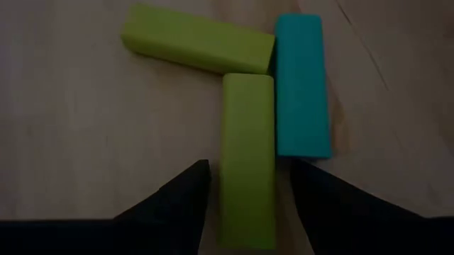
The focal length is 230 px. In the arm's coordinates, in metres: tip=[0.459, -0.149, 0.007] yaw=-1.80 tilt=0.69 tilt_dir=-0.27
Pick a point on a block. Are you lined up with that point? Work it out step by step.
Block: at (175, 36)
Where the gripper would land if lowered straight down: (249, 169)
Offset right in the image ≈ -0.037 m
Offset up in the image ≈ 0.064 m
Image right, in the arm's axes = (cos(yaw), sin(yaw)) = (cos(-1.80), sin(-1.80)) = (-0.227, -0.974)
Image up, in the arm's axes = (-sin(yaw), cos(yaw)) = (0.974, -0.227)
Move = offset right · image right + offset up · image up = -0.037 · (-0.227, -0.974) + 0.064 · (0.974, -0.227) = (0.071, 0.022) m
New position = tip + move = (0.459, -0.149) + (0.071, 0.022) = (0.530, -0.127) m
Distance to move = √(0.071² + 0.022²) = 0.074 m
Lined up (within 0.02 m)? 0.074 ≥ 0.02, so no
